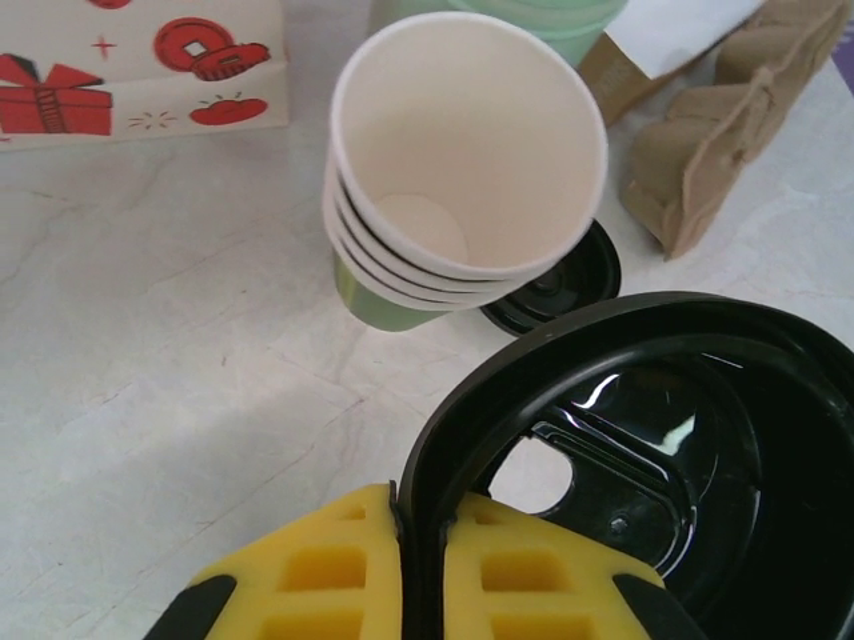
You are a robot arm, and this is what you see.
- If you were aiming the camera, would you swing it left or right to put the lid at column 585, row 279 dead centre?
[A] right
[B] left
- [A]
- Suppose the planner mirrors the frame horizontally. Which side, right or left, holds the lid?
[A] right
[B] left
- [B]
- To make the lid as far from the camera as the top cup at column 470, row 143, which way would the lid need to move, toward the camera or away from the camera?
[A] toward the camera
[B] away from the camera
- [A]
